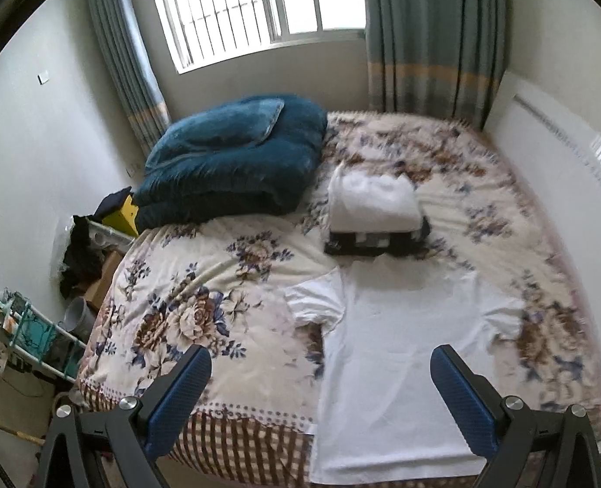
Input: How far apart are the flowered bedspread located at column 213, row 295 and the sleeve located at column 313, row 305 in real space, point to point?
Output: Roughly 36.8 cm.
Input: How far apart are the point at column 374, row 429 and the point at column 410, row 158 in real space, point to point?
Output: Roughly 127.8 cm.
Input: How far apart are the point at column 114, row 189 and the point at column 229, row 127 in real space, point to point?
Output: Roughly 162.3 cm.
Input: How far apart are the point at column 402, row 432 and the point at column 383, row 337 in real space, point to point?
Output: Roughly 27.2 cm.
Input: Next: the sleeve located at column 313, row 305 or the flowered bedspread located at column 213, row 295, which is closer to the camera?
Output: The sleeve is nearer.
